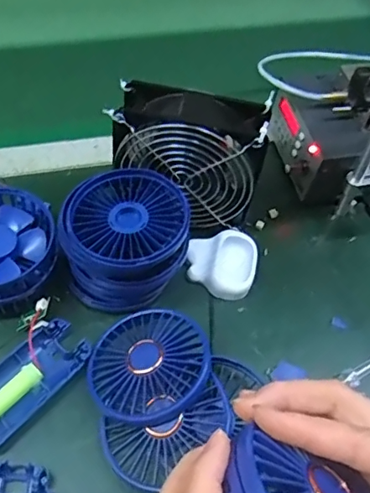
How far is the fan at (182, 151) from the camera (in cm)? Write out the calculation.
Opposite edges: (102, 112), (270, 112)
Actual span ≈ 14.2 cm
Apparent span = 270 - 102 = 168 px
Focal length ≈ 510 px
Distance from the camera = focal length · actual span / apparent span = 510 · 14.2 / 168 = 43.1 cm
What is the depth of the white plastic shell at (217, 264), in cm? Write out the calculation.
Opposite edges: (186, 259), (257, 259)
Actual span ≈ 6.1 cm
Apparent span = 257 - 186 = 71 px
Distance from the camera = focal length · actual span / apparent span = 510 · 6.1 / 71 = 43.8 cm
